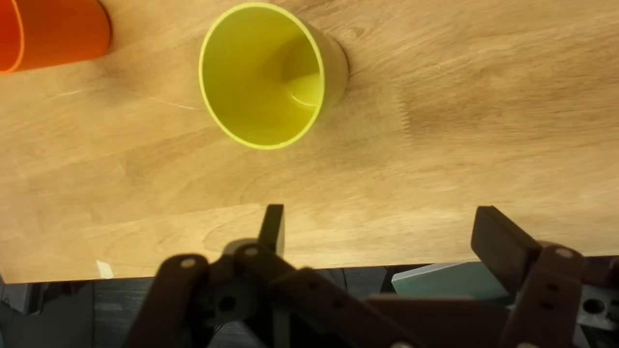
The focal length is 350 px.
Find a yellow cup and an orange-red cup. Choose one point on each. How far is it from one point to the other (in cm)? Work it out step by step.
Yellow cup: at (273, 65), depth ≈ 26.8 cm
Orange-red cup: at (54, 30), depth ≈ 27.3 cm
Offset across the image ≈ 17.1 cm
Depth offset = 27.3 − 26.8 = 0.5 cm
Total distance = √(offset across the image² + depth offset²) = √(17.1² + 0.5²) = 17.1 cm
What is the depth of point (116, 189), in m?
0.39
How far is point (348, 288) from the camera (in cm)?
118.6
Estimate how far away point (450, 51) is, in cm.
22.9
